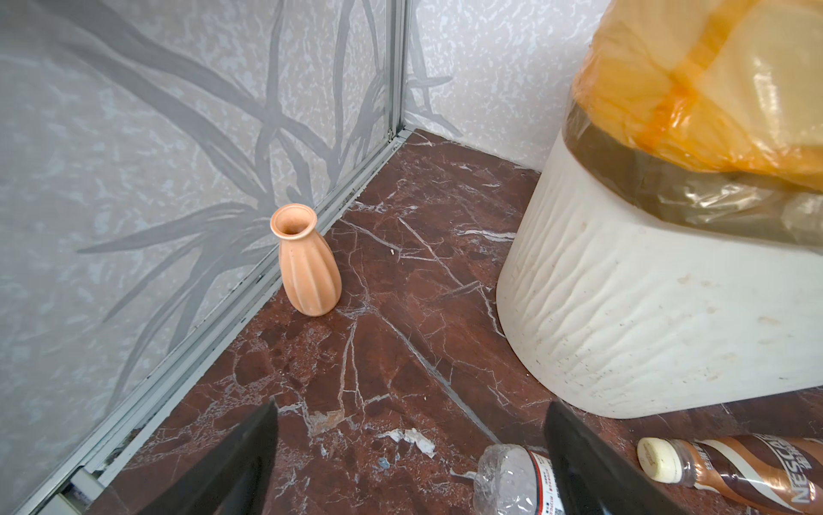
(1) To slide the brown coffee bottle at pixel (735, 472) horizontally in the image until it touches the terracotta vase, which way does the brown coffee bottle at pixel (735, 472) move, left or right?
Solution: left
(2) Pulling a blind down over this picture from the top, which disappears first: the terracotta vase or the brown coffee bottle at pixel (735, 472)?
Solution: the terracotta vase
(3) When handing tools across in bottom-to-top image order, which of the brown coffee bottle at pixel (735, 472) or the terracotta vase passes over first?
Solution: the brown coffee bottle
(4) If you subtract the horizontal image position of the terracotta vase from that of the brown coffee bottle at pixel (735, 472), measured from the left edge, is the result positive?
Solution: yes
